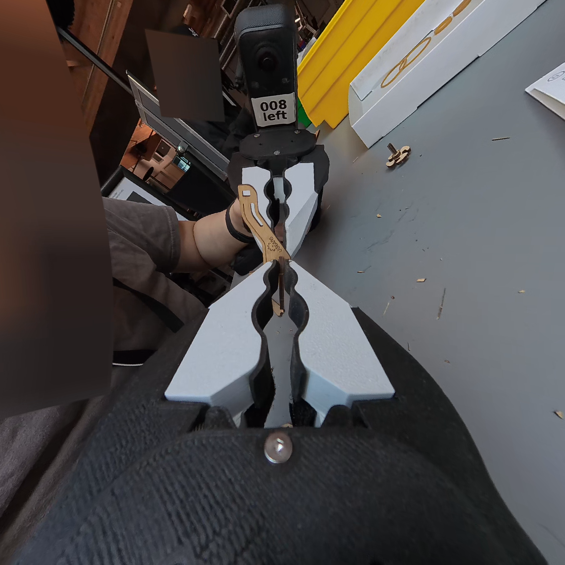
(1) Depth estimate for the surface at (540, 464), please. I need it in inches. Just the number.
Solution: 2.9
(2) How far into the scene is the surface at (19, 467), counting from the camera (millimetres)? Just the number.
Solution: 181
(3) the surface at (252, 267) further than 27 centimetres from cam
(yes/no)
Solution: Yes
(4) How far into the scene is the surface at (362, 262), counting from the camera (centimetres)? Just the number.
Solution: 18.6
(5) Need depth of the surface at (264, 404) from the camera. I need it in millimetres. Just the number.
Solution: 182
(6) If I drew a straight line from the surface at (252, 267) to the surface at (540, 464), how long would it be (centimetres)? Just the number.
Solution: 32.9
